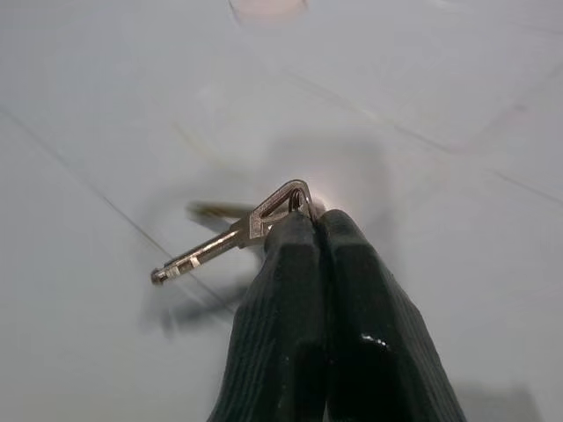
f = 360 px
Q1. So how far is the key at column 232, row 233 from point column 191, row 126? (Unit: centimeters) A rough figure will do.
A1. 8 cm

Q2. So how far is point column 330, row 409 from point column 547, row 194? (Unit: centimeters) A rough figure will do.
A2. 12 cm

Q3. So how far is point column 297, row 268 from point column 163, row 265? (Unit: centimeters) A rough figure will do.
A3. 7 cm

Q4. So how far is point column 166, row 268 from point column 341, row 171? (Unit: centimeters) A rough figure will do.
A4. 8 cm

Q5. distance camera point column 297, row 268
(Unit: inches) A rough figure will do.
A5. 3 in

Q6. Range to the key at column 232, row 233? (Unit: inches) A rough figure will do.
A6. 4 in

